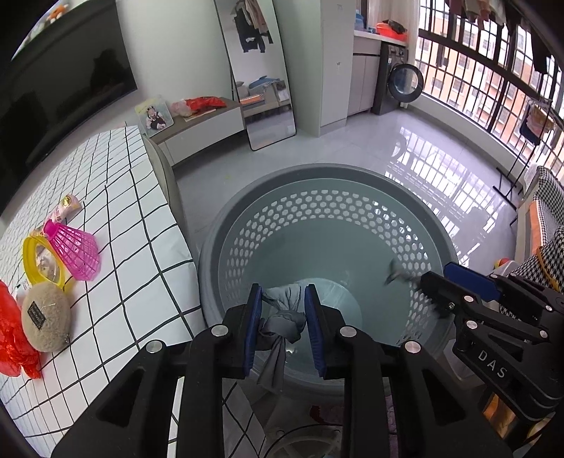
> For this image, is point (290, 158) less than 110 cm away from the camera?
no
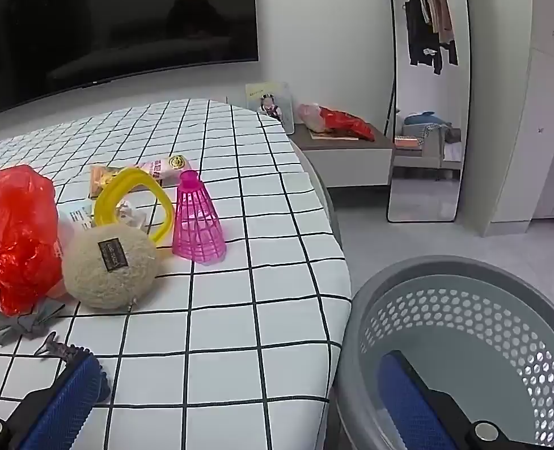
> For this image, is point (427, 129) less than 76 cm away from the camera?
no
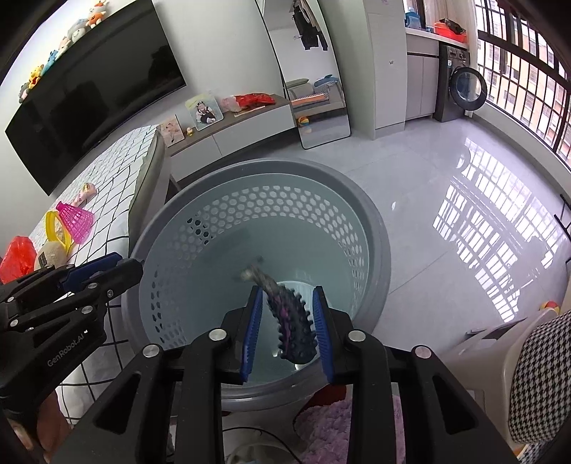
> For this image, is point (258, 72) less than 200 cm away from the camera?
yes
